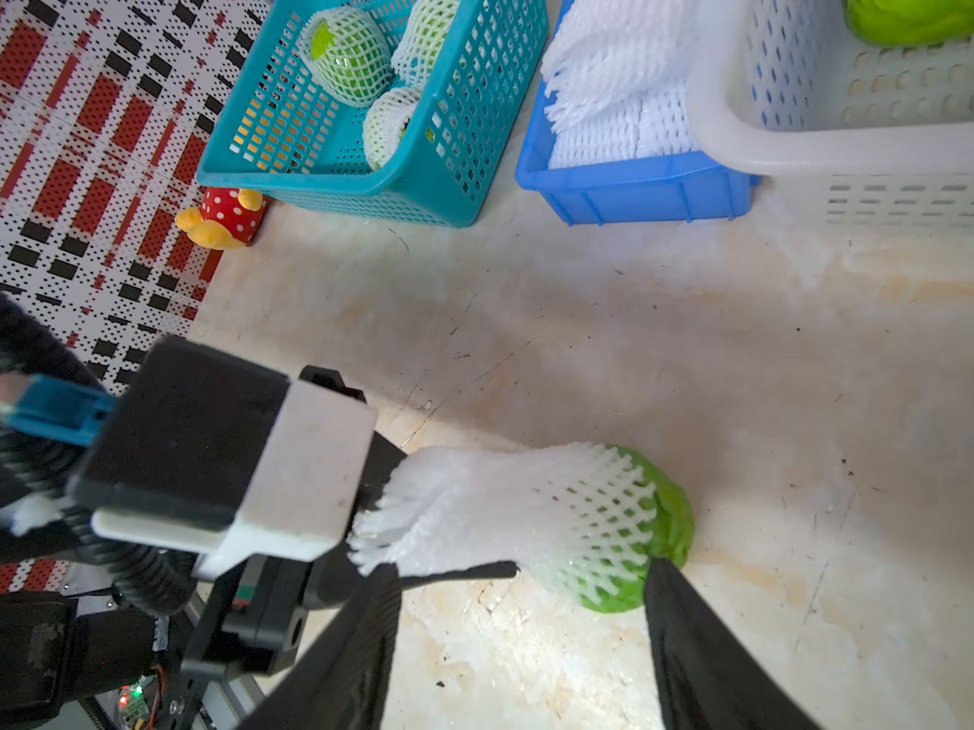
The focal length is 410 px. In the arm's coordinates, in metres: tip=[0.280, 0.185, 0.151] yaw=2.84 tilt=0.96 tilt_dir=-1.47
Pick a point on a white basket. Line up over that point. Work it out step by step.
White basket: pixel (816, 110)
Where the gripper would land: (610, 572)
Offset right in the image ≈ 0.114 m
Offset up in the image ≈ 0.209 m
Image right, in the arm's axes = (cos(yaw), sin(yaw)) = (cos(2.84), sin(2.84)) = (-0.955, 0.297)
Image up, in the arm's axes = (-sin(yaw), cos(yaw)) = (-0.297, -0.955)
Move = offset right · image right + offset up · image up = 0.114 · (-0.955, 0.297) + 0.209 · (-0.297, -0.955) = (-0.171, -0.166) m
Target = tip + move = (0.280, 0.185) + (-0.171, -0.166) = (0.109, 0.019) m
Distance to move = √((-0.171)² + (-0.166)²) = 0.238 m
Already lined up (within 0.02 m)? 0.238 ≥ 0.02, so no
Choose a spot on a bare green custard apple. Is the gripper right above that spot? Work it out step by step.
Bare green custard apple: pixel (896, 24)
Where the gripper would land: (610, 572)
Offset right in the image ≈ 0.143 m
Offset up in the image ≈ 0.213 m
Image right, in the arm's axes = (cos(yaw), sin(yaw)) = (cos(2.84), sin(2.84)) = (-0.955, 0.297)
Image up, in the arm's axes = (-sin(yaw), cos(yaw)) = (-0.297, -0.955)
Move = offset right · image right + offset up · image up = 0.143 · (-0.955, 0.297) + 0.213 · (-0.297, -0.955) = (-0.200, -0.161) m
Target = tip + move = (0.280, 0.185) + (-0.200, -0.161) = (0.080, 0.024) m
Distance to move = √((-0.200)² + (-0.161)²) = 0.257 m
Lined up (within 0.02 m)? 0.257 ≥ 0.02, so no
